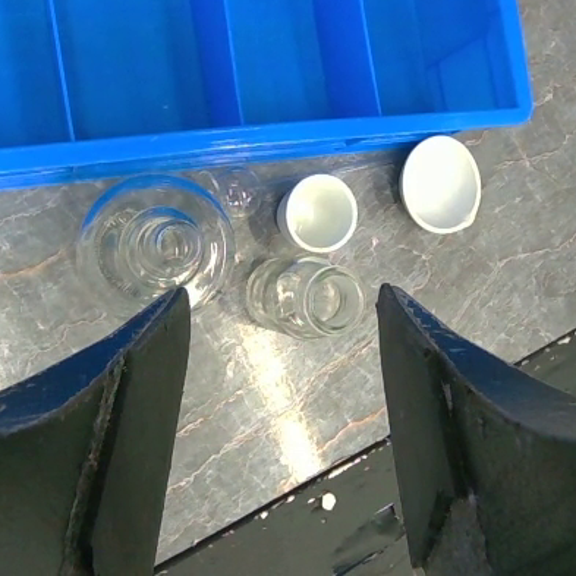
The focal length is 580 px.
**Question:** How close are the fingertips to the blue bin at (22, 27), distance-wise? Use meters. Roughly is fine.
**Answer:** 0.25 meters

